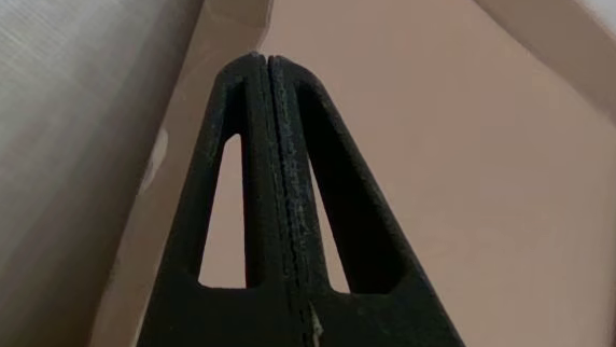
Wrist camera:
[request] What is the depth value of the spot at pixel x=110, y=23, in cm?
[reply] 23.7 centimeters
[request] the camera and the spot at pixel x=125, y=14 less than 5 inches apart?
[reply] no
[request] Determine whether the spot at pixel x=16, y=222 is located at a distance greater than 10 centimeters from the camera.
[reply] yes
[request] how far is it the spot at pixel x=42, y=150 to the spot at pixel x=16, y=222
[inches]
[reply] 1.0 inches
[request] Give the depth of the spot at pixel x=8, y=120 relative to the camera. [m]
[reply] 0.218 meters
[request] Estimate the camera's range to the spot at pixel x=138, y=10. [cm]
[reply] 24.1 centimeters
